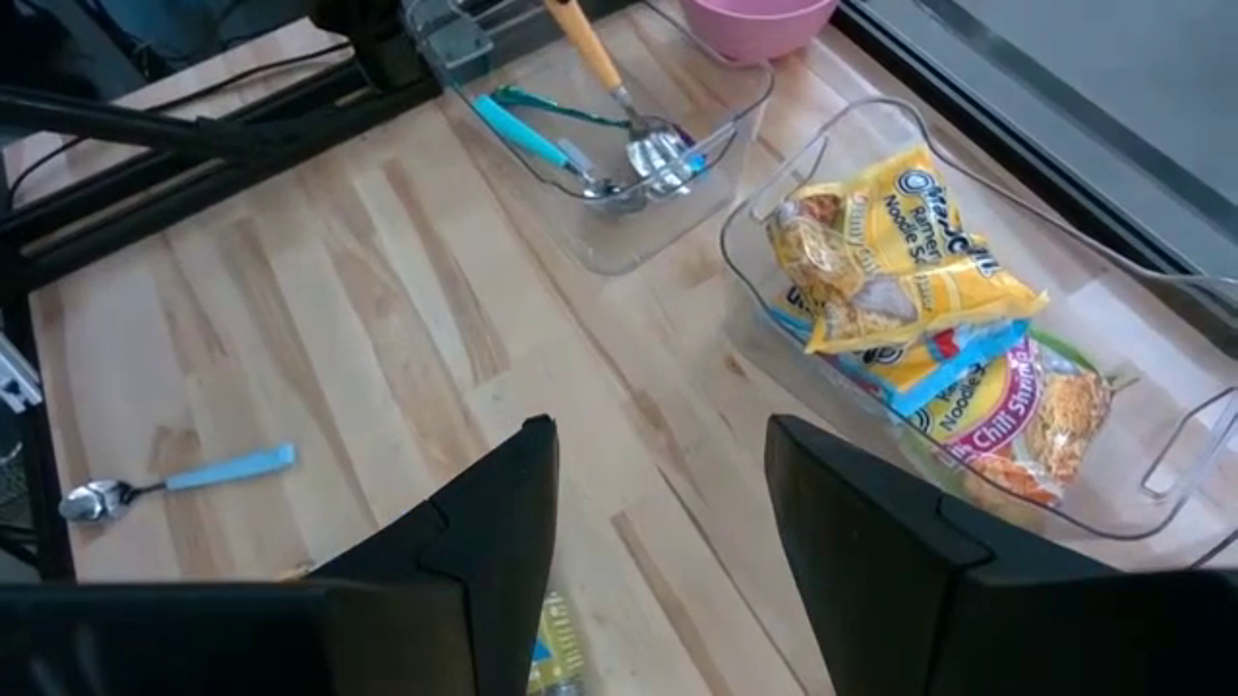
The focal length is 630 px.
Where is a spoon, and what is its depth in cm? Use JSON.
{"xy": [97, 501], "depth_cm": 41.3}
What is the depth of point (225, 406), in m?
0.455
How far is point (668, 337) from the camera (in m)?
0.451
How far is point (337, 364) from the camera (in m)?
0.463
